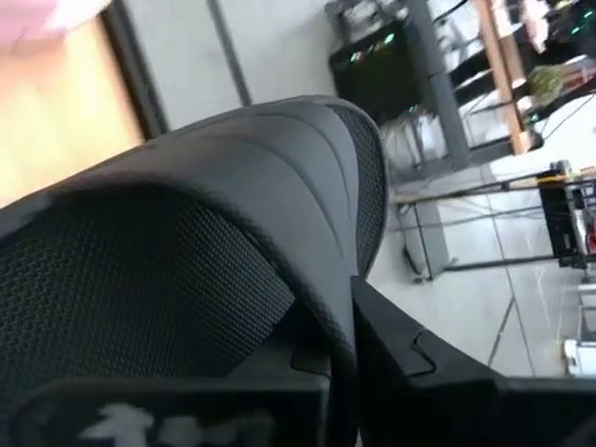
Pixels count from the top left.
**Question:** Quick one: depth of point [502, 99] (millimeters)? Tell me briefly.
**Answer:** From the lens, point [502, 99] is about 2086 mm away.

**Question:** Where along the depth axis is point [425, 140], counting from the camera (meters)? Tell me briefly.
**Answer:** Measured from the camera, point [425, 140] is 2.509 m away.

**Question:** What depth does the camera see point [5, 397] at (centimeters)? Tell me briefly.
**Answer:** Measured from the camera, point [5, 397] is 8.5 cm away.

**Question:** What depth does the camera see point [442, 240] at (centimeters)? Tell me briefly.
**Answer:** Point [442, 240] lies at roughly 273.1 cm from the camera.

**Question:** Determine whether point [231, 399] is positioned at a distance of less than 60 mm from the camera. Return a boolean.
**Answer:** True

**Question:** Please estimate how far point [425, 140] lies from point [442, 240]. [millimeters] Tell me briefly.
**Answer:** The estimated distance from point [442, 240] to point [425, 140] is 692 mm.

